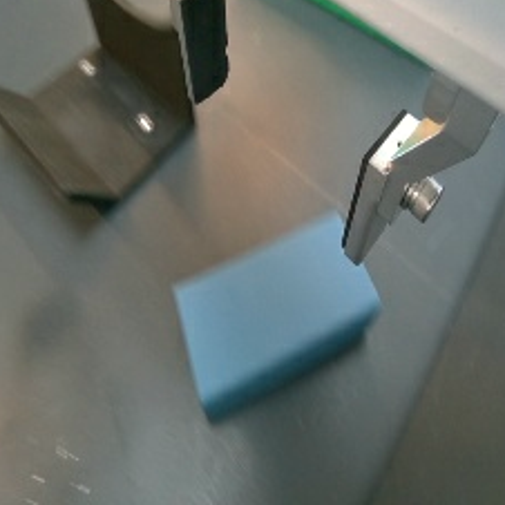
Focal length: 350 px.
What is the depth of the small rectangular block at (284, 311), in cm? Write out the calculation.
Actual size ≈ 9.8 cm
Endpoints: (191, 354), (368, 273)
Size in the image = sqrt((368 - 191)^2 + (354 - 273)^2) = 195 px
Distance = focal length * actual size / size in the image = 350 * 9.8 / 195 = 17.6 cm
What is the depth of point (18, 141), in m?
0.222
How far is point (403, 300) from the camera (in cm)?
21.8
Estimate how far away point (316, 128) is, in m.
0.281
